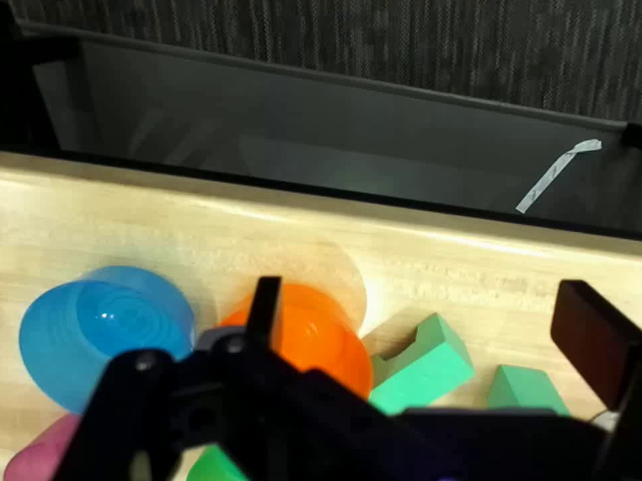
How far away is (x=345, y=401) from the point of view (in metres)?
0.089

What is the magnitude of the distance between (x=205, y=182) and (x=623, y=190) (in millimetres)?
1265

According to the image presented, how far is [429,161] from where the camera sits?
130.8 centimetres

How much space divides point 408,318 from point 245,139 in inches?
41.06

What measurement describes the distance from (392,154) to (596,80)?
0.531 metres

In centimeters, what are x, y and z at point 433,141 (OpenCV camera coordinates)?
(29.6, -26.0, 129.0)

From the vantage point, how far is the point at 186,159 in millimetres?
1340

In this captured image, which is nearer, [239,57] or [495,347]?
[495,347]

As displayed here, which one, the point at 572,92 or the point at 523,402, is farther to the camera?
the point at 572,92

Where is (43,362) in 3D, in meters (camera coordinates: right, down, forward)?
(-0.191, 0.084, 0.341)

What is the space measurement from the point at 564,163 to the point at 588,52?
10.74 inches

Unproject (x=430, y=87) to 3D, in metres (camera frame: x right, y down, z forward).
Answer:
(0.278, -0.389, 1.244)

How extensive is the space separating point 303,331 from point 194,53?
1071mm

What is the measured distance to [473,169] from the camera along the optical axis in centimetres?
130.6

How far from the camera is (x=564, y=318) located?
153 millimetres

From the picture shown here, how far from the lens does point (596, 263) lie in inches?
13.05

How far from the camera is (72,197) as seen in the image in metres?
0.335

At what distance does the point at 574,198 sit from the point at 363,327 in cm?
114.3

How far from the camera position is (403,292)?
0.349 metres

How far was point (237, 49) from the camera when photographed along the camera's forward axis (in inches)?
47.90

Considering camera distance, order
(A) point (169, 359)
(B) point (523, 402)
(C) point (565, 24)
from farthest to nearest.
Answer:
(C) point (565, 24) → (B) point (523, 402) → (A) point (169, 359)

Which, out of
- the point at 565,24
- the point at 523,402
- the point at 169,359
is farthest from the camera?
the point at 565,24

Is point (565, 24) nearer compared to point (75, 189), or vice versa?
point (75, 189)
